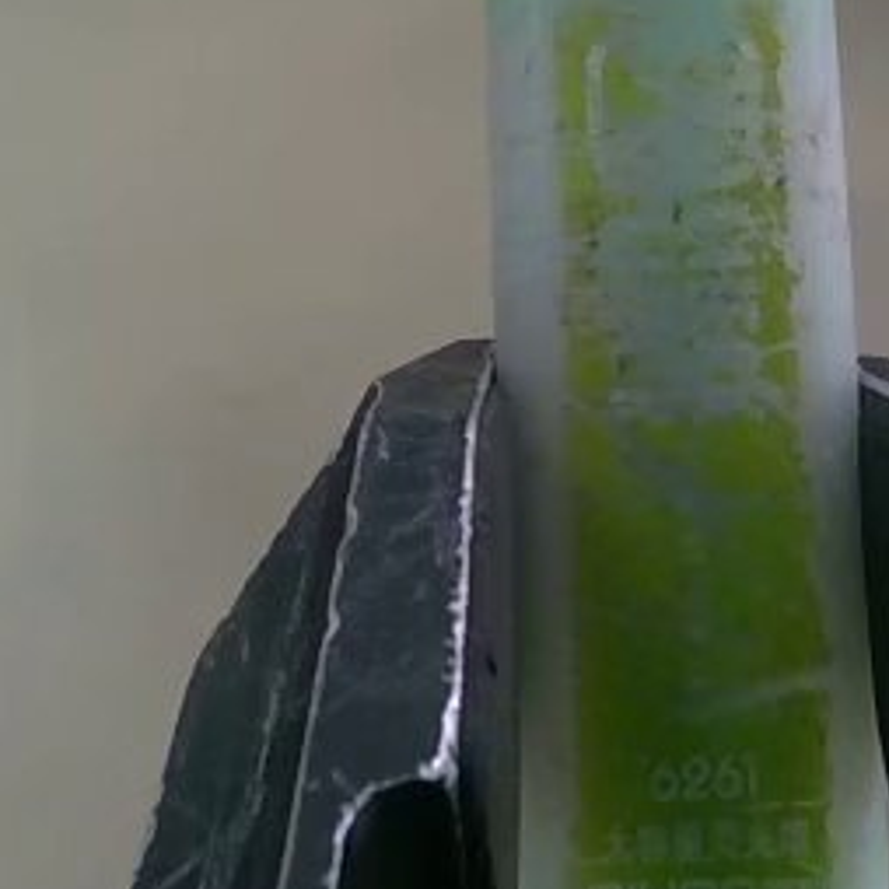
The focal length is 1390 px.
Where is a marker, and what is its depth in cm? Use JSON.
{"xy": [701, 792], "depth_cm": 8.2}
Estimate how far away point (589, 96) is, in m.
0.09
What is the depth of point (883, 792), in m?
0.08
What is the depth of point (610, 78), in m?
0.09
